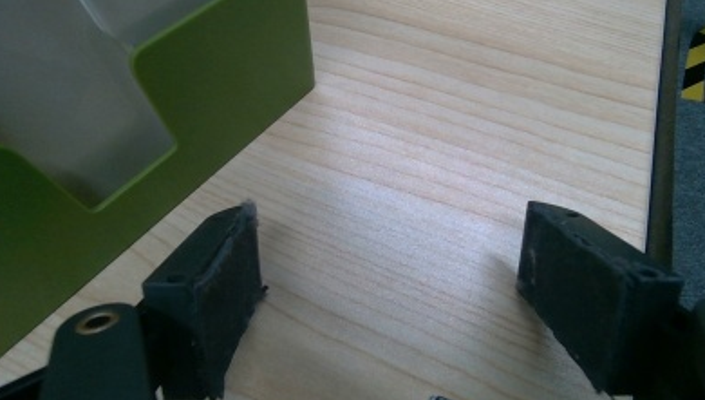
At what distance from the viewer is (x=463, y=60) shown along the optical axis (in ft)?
0.66

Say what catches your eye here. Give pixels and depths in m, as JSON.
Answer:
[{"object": "green wall", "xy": [199, 91], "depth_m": 0.144}]

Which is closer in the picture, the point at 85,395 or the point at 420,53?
the point at 85,395

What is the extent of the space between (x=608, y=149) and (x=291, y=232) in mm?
141

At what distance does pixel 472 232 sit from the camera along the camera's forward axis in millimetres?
153

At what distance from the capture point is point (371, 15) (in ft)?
0.73

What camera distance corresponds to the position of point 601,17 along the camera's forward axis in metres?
0.21

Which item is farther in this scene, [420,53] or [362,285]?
[420,53]

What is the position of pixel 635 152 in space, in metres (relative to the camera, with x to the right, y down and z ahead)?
(0.122, -0.020, 0.167)

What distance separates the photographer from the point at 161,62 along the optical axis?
0.13 metres

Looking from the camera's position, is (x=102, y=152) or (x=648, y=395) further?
(x=102, y=152)

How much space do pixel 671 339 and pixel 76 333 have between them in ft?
0.34

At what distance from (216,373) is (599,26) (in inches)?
9.58

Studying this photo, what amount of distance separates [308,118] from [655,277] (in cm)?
14.9

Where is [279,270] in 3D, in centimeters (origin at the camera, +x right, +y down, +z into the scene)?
(-2.8, 2.7, 15.0)

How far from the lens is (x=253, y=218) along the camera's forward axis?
0.360 feet

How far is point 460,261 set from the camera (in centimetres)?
14.7

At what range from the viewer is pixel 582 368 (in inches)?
3.30
